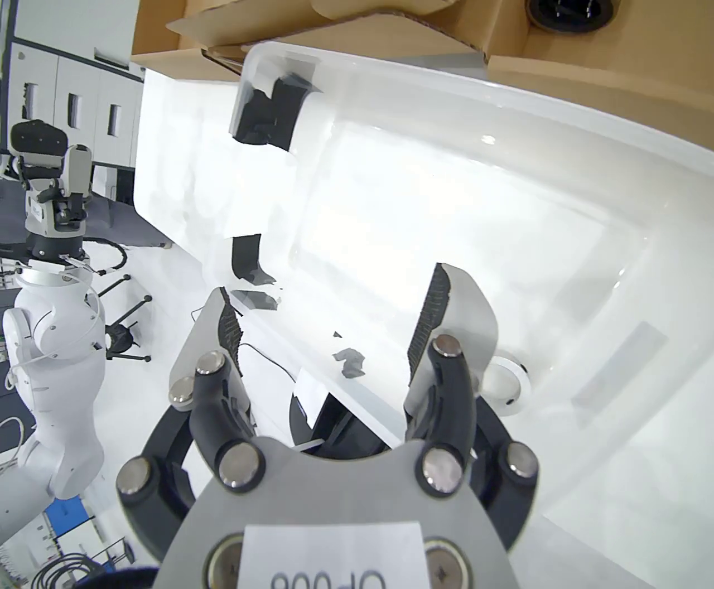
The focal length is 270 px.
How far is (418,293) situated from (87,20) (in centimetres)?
146.9

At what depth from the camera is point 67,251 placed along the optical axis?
0.297 m

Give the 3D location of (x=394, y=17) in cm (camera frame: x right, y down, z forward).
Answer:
(2.2, -12.4, 11.8)

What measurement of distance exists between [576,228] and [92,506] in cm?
625.9

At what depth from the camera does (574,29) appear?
0.148m

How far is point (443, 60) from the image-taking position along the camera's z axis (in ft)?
0.498

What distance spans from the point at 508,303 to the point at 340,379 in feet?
0.474

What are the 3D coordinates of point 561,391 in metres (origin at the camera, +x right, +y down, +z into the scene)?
(0.164, 0.085, 0.192)

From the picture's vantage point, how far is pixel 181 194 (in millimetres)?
432

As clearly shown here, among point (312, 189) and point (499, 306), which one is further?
point (312, 189)

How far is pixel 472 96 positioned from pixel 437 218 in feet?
0.369

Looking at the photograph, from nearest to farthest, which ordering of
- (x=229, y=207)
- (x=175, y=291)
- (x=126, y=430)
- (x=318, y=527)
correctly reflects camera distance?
(x=318, y=527), (x=229, y=207), (x=175, y=291), (x=126, y=430)

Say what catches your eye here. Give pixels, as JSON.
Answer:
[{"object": "clear bin", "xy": [501, 183]}]

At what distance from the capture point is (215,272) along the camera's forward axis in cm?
26.7

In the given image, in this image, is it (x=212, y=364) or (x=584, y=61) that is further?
(x=584, y=61)

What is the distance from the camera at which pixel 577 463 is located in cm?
19.1

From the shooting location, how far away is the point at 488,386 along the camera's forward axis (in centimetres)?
22.2

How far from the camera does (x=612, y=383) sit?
173mm
